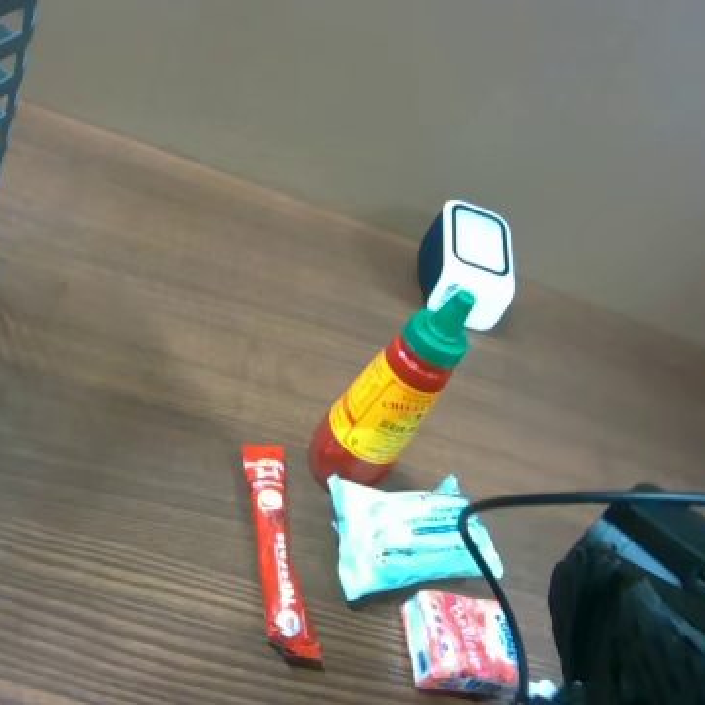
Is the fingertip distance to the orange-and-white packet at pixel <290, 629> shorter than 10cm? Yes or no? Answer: no
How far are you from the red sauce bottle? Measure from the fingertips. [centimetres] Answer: about 35.1cm
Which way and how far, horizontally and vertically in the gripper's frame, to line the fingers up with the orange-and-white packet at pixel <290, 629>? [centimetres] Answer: right by 1.7cm, then down by 24.4cm
